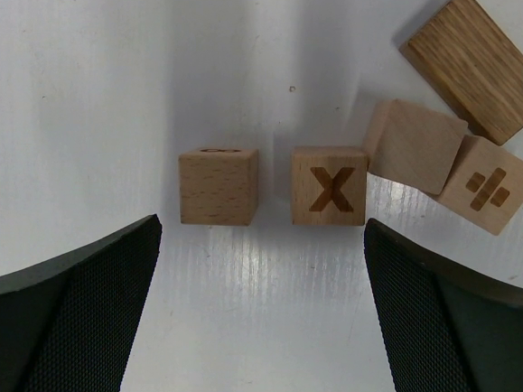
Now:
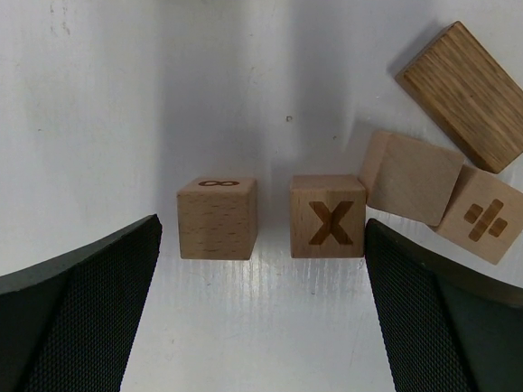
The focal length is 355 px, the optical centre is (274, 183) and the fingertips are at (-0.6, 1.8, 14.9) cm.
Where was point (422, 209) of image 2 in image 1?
[424, 176]
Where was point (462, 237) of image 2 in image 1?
[464, 206]
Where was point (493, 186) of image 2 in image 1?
[496, 155]
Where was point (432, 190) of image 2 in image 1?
[434, 157]
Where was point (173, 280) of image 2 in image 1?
[173, 250]
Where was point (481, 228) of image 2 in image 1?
[483, 197]
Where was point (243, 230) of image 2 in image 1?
[244, 196]
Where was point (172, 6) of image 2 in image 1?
out of view
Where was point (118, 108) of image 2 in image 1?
[123, 77]
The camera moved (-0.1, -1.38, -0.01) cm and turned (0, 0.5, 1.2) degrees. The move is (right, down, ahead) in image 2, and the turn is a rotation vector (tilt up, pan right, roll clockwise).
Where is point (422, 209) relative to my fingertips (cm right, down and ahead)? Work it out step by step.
Same point in image 1: (424, 176)
Lens distortion: small
With the camera's turn undone = (424, 176) rotated by (0, -0.5, -1.2) degrees = (420, 173)
Shift in y = 173 − 209 = -36 px
Pixels from centre = 173 − 183 = -10 px
Depth = (focal length × move down − pixels from centre × move ahead) / shift = (355 × (-1.38) − (-10) × (-0.01)) / (-36) = (-489.9 − 0.1) / (-36) = -490 / (-36) = 13.6 cm
Right of the camera = (x − centre x) × depth / focal length = (422 − 274) × 13.6 / 355 = 5.7 cm
Down from the camera = (y − centre y) × depth / focal length = (209 − 183) × 13.6 / 355 = 1.0 cm
Offset = (right, down, depth) − fingertips = (5.7, 1.0, 13.6) − (-0.6, 1.8, 14.9) = (6.3, -0.8, -1.3) cm
Between the fingers? no
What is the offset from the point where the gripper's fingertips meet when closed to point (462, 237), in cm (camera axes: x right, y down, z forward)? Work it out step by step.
Same point in image 1: (464, 206)
Lens distortion: small
With the camera's turn undone = (464, 206) rotated by (0, -0.5, -1.2) degrees = (460, 202)
Shift in y = 202 − 237 = -35 px
Pixels from centre = 202 − 183 = 19 px
Depth = (focal length × move down − pixels from centre × move ahead) / shift = (355 × (-1.38) − 19 × (-0.01)) / (-35) = (-489.9 − (-0.19)) / (-35) = -489.71 / (-35) = 14.0 cm
Right of the camera = (x − centre x) × depth / focal length = (462 − 274) × 14.0 / 355 = 7.4 cm
Down from the camera = (y − centre y) × depth / focal length = (237 − 183) × 14.0 / 355 = 2.1 cm
Offset = (right, down, depth) − fingertips = (7.4, 2.1, 14.0) − (-0.6, 1.8, 14.9) = (8.0, 0.3, -0.9) cm
Between the fingers? no
